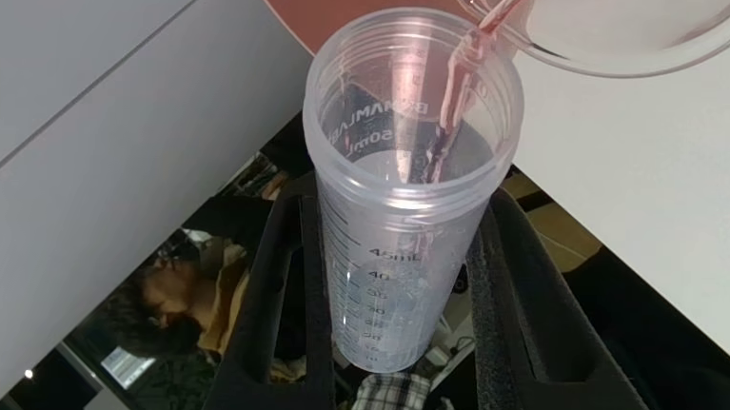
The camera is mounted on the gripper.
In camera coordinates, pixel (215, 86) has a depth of 0.549 metres.
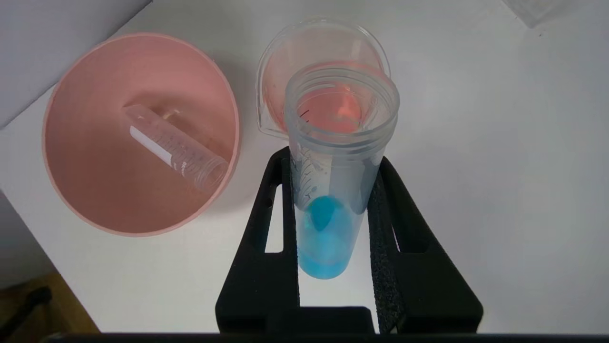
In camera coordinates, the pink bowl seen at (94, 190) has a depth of 0.243 metres.
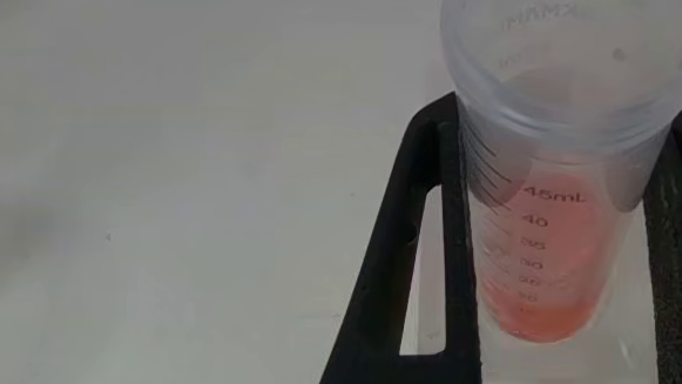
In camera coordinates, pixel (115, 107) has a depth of 0.302 metres.
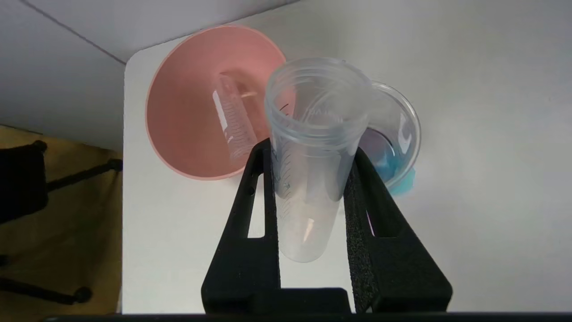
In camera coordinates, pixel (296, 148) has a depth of 0.096 metres.
